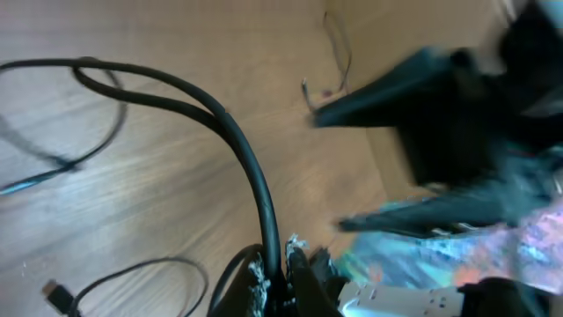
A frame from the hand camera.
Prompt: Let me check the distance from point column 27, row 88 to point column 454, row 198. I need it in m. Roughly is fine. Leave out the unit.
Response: 0.51

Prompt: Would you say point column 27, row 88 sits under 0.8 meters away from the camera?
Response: yes

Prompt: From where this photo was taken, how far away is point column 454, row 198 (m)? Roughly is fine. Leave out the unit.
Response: 0.14

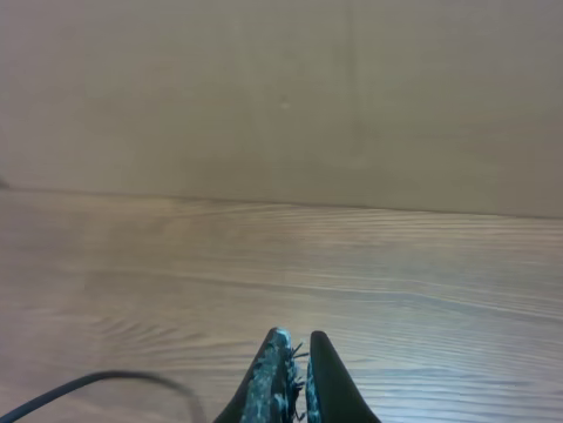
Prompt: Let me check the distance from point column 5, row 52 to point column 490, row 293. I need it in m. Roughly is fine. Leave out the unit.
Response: 0.79

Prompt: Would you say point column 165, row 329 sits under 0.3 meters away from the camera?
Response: no

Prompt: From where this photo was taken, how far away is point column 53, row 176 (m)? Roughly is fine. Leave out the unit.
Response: 0.83

